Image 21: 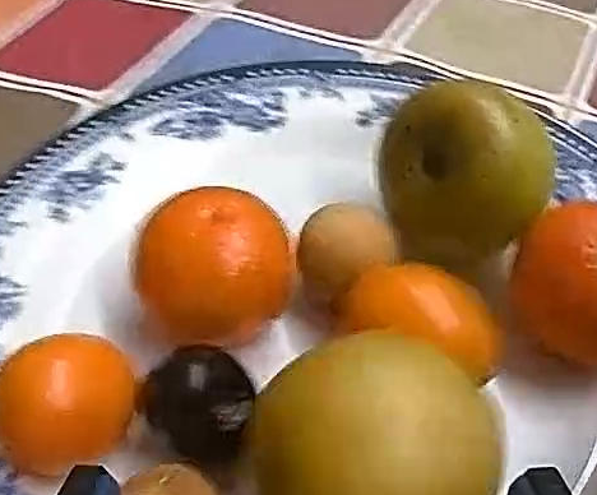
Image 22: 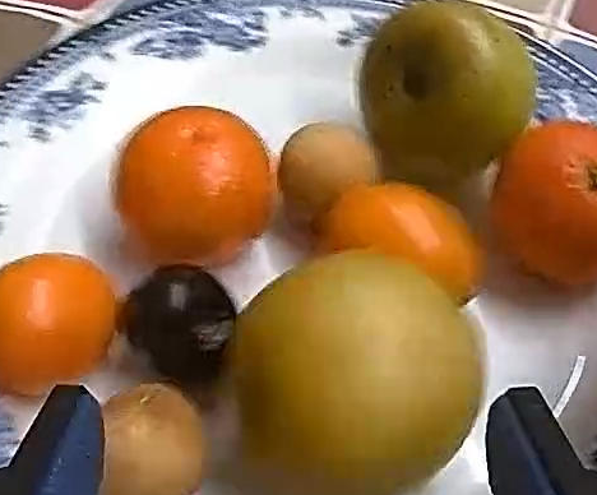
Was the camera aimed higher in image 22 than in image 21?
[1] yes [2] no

[2] no

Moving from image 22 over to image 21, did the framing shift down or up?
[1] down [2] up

[2] up

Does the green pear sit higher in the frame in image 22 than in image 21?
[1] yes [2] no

[1] yes

